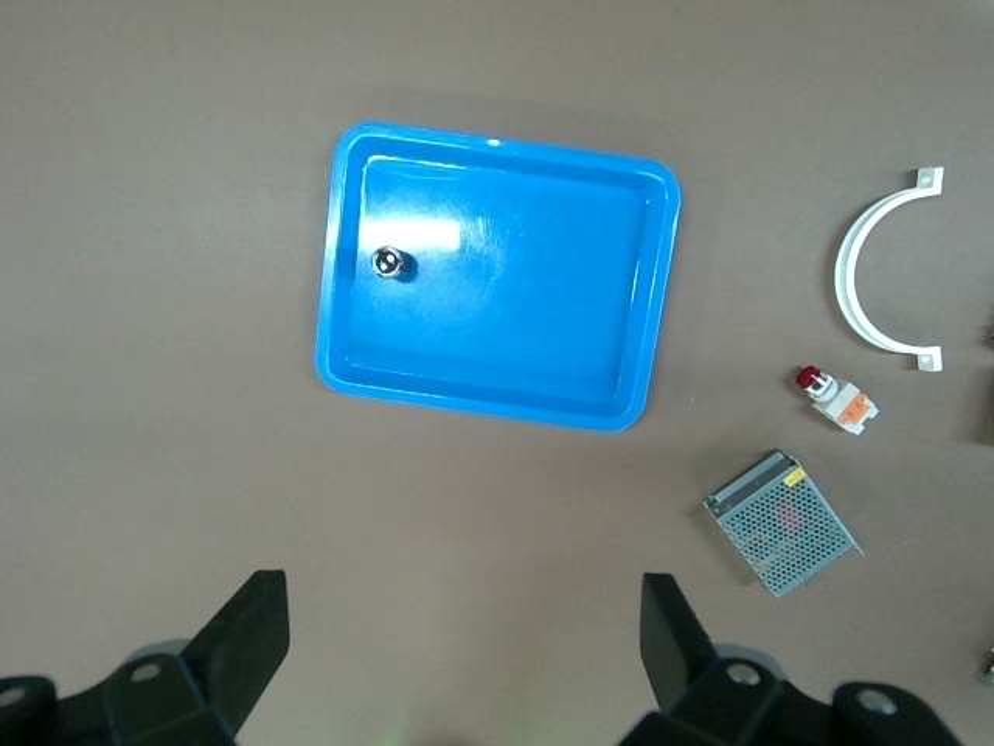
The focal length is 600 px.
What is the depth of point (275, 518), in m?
0.66
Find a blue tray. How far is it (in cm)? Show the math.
Location: (533, 249)
Opposite edges: (327, 253), (662, 300)
Span in pixels = sqrt((662 - 327)^2 + (300 - 253)^2) = 338 px
Actual span: about 33.0 cm
Distance = focal length * actual span / span in pixels = 600 * 33.0 / 338 = 58.6 cm
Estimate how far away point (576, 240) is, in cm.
60.5
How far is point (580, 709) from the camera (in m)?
0.69
